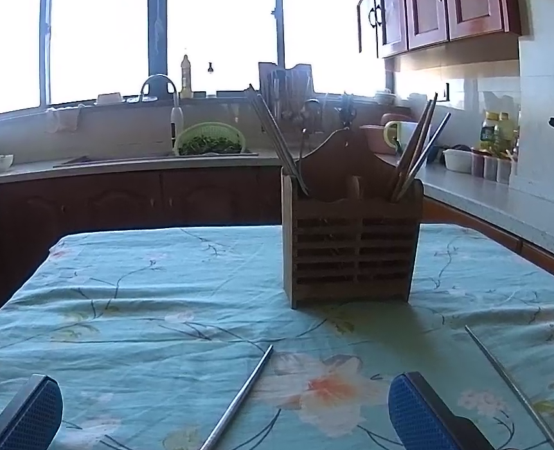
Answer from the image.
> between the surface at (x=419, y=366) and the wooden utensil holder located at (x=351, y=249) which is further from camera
the wooden utensil holder located at (x=351, y=249)
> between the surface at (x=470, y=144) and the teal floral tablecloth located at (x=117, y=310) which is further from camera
the surface at (x=470, y=144)
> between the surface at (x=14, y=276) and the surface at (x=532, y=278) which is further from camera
the surface at (x=14, y=276)
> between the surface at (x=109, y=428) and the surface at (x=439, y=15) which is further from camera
the surface at (x=439, y=15)
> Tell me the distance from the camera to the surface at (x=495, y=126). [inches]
approx. 54.9 inches
